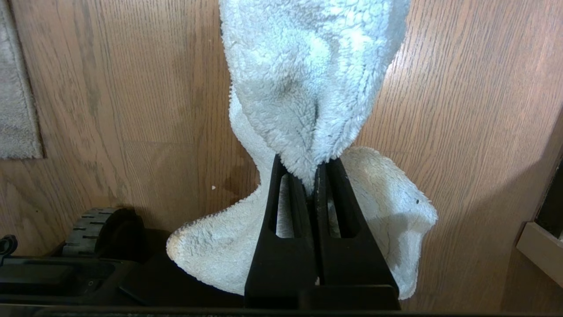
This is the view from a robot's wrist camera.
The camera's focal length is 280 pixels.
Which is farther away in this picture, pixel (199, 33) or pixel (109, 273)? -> Pixel (199, 33).
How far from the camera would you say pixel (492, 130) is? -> 18.1 inches.
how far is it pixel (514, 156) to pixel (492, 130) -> 2.6 inches.
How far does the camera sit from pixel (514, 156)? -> 18.6 inches.
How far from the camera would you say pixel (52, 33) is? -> 17.6 inches.
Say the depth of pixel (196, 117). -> 19.0 inches.
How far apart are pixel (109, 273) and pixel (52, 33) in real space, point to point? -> 15.1 inches.
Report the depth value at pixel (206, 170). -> 20.3 inches.
